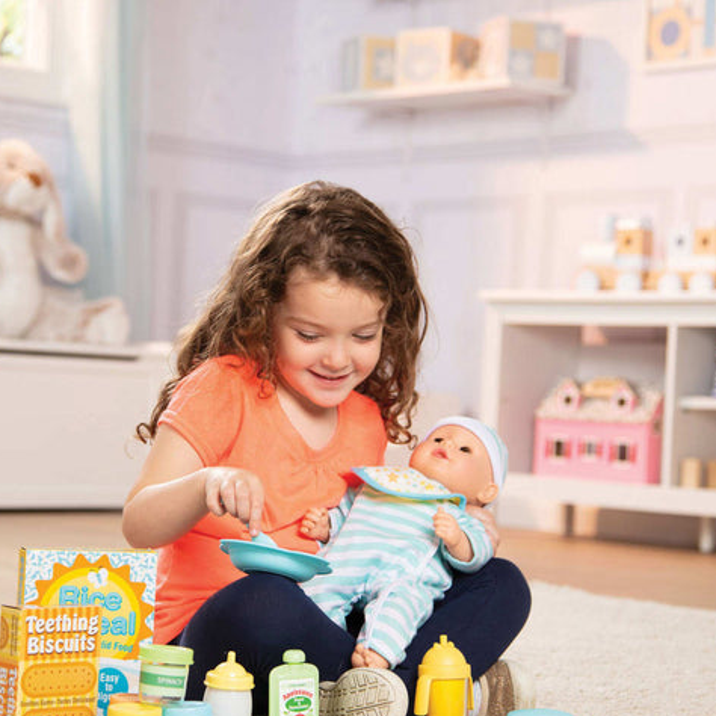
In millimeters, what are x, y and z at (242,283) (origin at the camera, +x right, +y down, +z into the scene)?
(-114, -74, 1352)

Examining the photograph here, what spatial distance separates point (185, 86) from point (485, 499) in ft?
10.8

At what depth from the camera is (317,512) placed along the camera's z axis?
1.36 m

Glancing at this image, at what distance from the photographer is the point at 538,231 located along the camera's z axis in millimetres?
3981

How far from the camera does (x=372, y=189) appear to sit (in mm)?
4399

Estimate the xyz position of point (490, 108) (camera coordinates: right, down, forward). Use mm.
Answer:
(394, -746, 4111)

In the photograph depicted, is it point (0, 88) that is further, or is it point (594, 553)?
point (0, 88)

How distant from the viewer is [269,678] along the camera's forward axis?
1192 mm

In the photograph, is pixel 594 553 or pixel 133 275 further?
pixel 133 275

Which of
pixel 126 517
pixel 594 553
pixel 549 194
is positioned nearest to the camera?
pixel 126 517

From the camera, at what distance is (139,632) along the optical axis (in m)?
1.27

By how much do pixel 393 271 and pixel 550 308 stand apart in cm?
222

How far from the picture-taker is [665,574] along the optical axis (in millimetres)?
2896

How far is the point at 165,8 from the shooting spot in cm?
439

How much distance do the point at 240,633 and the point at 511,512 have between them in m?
2.84

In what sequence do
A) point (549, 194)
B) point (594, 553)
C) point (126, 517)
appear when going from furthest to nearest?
point (549, 194) → point (594, 553) → point (126, 517)

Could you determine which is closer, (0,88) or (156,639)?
(156,639)

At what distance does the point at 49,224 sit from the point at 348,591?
268 centimetres

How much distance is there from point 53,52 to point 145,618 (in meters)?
3.19

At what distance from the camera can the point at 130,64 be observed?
408 centimetres

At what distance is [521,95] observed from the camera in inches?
156

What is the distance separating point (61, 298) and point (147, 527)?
2847 millimetres

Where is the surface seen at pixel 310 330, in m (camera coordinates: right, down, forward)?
(-0.05, -0.03, 1.34)
